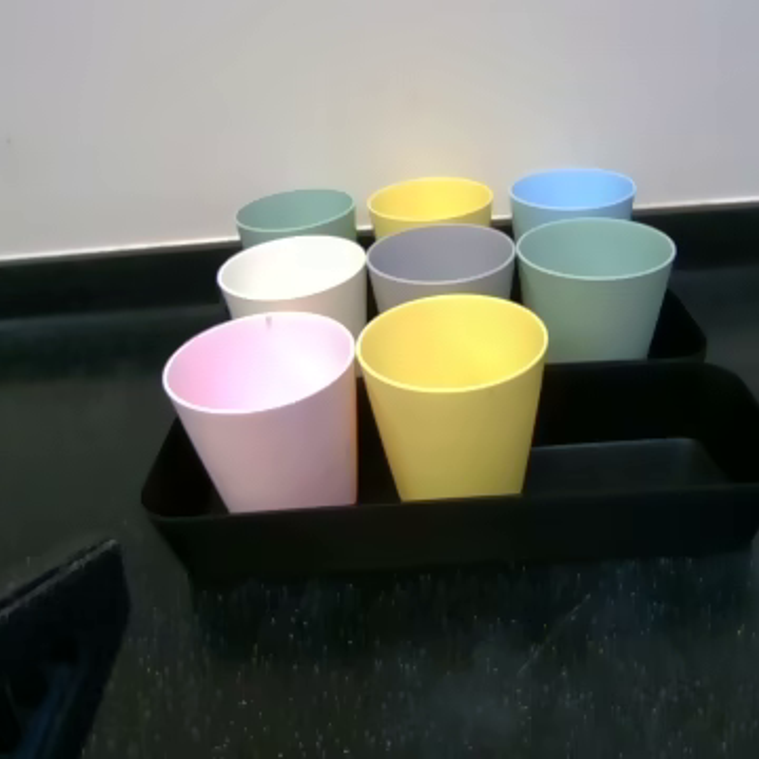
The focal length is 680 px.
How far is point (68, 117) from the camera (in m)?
0.468
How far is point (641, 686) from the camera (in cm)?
24.8
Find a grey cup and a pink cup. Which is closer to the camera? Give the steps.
Grey cup: at (441, 264), depth ~ 38.6 cm
Pink cup: at (262, 414), depth ~ 25.1 cm
Depths: 25.1 < 38.6
Answer: pink cup
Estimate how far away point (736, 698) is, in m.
0.241
